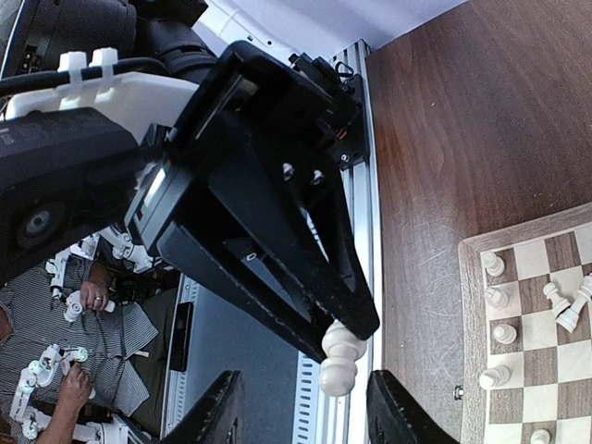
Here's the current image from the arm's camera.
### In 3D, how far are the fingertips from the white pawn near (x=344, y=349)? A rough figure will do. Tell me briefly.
From the fingertips, the distance to the white pawn near (x=344, y=349) comes to 2 centimetres.

